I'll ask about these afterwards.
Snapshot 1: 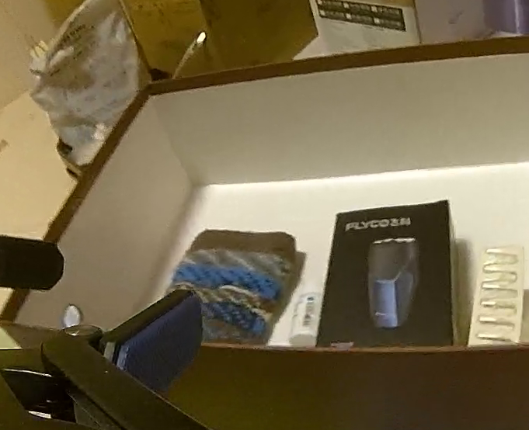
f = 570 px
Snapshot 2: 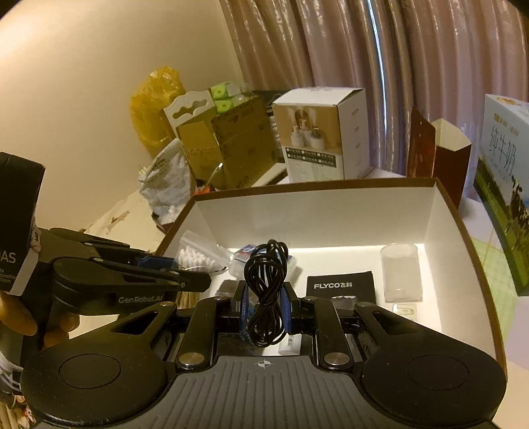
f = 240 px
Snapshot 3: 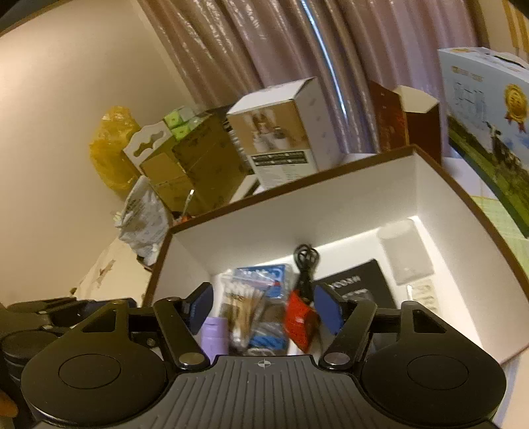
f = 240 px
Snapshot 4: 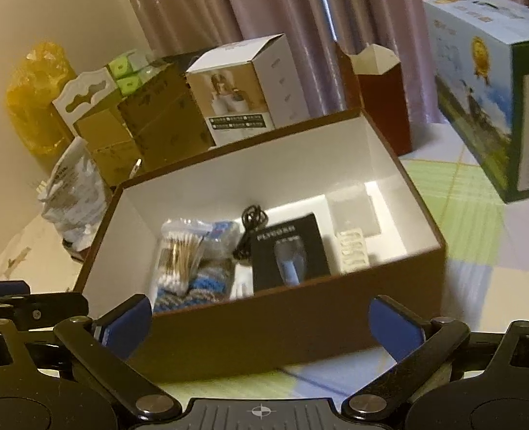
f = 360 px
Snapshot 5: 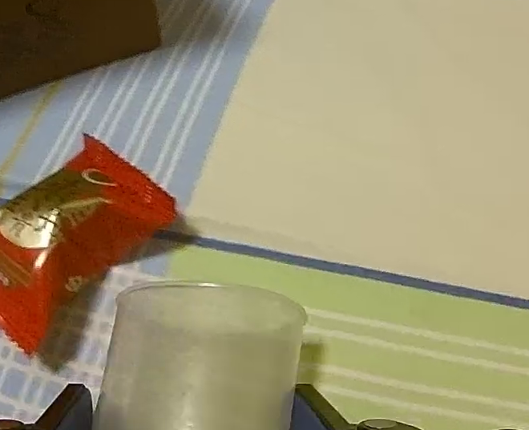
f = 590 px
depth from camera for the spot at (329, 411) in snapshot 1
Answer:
About 28.0 cm
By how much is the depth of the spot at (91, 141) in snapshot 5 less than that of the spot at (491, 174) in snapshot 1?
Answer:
22.8 cm
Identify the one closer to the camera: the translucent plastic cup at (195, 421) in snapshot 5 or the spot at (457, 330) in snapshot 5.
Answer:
The translucent plastic cup at (195, 421) in snapshot 5
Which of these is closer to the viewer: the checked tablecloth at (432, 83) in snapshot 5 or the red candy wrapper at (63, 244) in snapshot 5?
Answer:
The red candy wrapper
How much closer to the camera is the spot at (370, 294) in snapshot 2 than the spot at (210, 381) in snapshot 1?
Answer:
3.8 cm
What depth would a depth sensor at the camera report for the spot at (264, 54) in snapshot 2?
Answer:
About 139.3 cm
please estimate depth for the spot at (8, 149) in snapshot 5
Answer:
About 22.4 cm
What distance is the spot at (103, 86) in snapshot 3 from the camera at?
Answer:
About 113.5 cm
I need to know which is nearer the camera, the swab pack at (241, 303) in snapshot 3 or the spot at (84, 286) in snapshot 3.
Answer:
The swab pack at (241, 303) in snapshot 3
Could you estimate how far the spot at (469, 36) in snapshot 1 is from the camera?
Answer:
About 56.8 cm
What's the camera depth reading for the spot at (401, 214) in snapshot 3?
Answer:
About 30.9 cm
